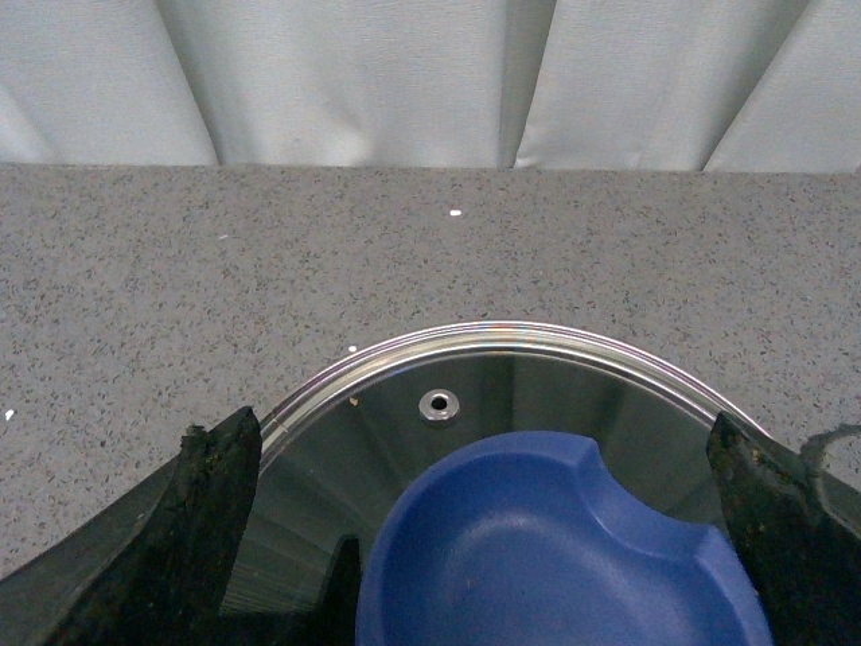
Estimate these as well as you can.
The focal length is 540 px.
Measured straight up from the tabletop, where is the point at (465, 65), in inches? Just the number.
2.8
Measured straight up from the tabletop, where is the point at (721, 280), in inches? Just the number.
0.0
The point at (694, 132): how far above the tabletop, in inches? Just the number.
0.9
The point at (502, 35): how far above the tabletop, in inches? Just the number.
3.4
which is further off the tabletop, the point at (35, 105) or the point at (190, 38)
point at (190, 38)
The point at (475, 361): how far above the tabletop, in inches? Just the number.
3.5
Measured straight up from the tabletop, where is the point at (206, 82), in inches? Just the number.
2.0
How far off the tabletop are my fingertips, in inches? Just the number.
5.0
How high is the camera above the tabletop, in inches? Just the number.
8.7
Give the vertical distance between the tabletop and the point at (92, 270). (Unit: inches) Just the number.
0.0
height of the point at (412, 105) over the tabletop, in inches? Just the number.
1.8
